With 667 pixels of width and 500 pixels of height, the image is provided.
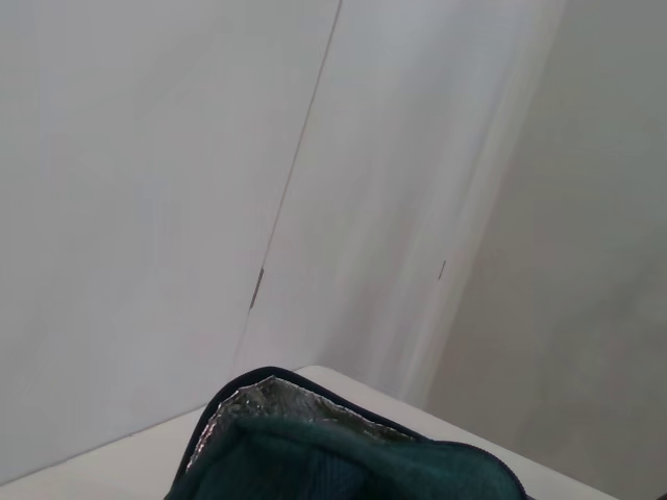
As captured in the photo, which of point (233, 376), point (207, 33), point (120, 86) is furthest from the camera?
point (233, 376)

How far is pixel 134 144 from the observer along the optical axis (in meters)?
0.412

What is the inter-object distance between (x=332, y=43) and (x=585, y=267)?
1084mm

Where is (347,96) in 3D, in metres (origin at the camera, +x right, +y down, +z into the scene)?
(0.022, -0.161, 0.652)

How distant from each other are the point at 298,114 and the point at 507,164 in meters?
1.063

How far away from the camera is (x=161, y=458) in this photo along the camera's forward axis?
506 millimetres

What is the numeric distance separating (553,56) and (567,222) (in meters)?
0.398

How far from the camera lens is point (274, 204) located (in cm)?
59.6

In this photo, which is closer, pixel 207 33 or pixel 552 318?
pixel 207 33

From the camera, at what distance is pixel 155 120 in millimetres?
421

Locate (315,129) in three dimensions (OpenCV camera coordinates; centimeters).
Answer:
(-1.1, -12.0, 61.5)

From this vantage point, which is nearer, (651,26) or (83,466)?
(83,466)

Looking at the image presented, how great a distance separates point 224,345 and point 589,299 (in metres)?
1.109

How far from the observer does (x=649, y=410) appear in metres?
1.404

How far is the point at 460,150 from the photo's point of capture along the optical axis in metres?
1.083

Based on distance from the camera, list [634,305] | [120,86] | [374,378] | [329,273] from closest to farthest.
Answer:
[120,86], [329,273], [374,378], [634,305]

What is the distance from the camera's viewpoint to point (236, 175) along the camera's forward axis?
1.720ft

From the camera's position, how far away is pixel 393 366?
1.195 metres

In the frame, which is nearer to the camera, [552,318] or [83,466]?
[83,466]

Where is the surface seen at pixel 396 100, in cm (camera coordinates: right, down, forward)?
(8.4, -18.5, 76.8)

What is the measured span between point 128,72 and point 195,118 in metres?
0.074

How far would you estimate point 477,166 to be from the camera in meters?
1.243
